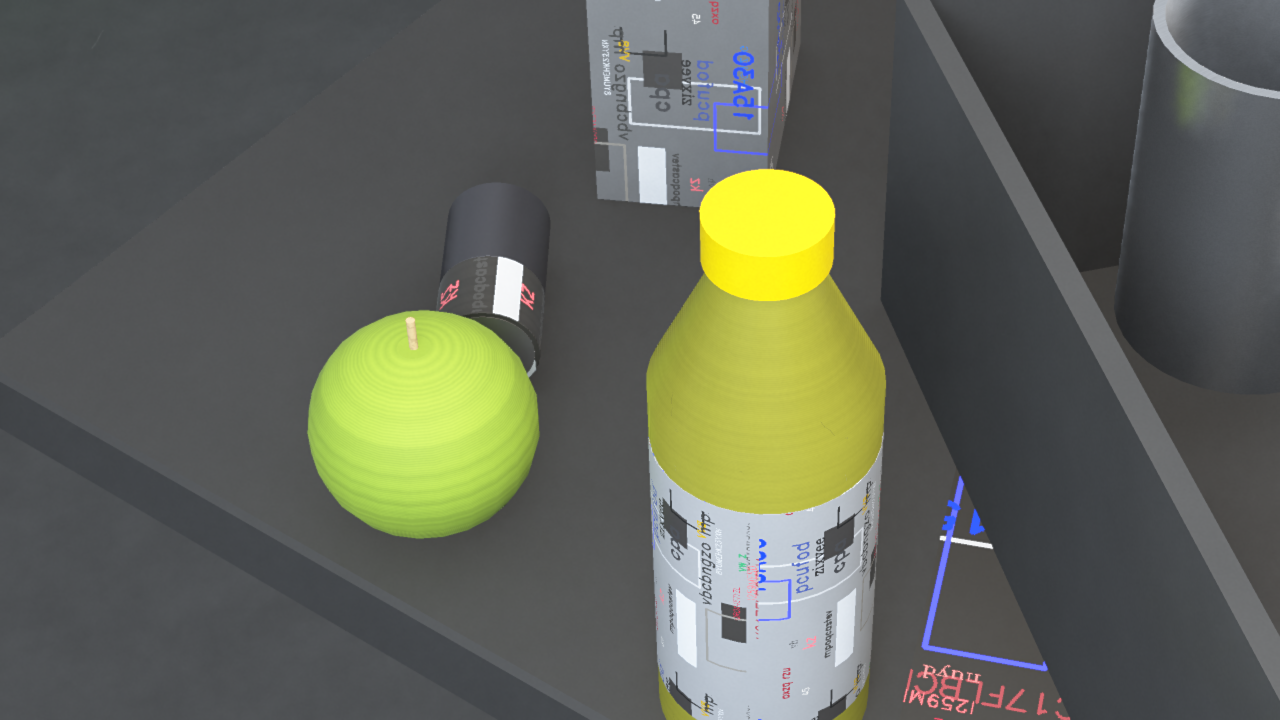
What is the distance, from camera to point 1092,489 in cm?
58.2

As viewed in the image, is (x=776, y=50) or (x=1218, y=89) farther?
(x=776, y=50)

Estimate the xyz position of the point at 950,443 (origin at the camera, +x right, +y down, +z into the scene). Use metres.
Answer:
(0.092, 0.025, 0.704)

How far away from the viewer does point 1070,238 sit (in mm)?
746

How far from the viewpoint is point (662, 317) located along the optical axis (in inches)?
29.66

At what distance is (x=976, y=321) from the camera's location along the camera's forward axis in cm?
65.4

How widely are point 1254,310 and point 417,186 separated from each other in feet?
0.999

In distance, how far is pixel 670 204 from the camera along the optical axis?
79.1cm

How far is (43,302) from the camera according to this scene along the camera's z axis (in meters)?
1.977

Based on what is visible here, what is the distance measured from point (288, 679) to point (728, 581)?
115.3 centimetres

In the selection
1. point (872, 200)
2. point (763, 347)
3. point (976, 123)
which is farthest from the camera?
point (872, 200)

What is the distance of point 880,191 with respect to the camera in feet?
2.606

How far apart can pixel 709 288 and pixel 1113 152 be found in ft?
0.756

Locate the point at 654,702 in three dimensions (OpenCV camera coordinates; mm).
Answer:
(4, 93, 644)

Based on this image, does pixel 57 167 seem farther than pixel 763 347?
Yes

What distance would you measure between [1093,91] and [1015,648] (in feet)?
0.560

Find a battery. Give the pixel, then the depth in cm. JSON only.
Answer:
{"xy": [498, 265], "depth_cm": 72.5}

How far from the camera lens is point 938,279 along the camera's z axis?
0.684 metres
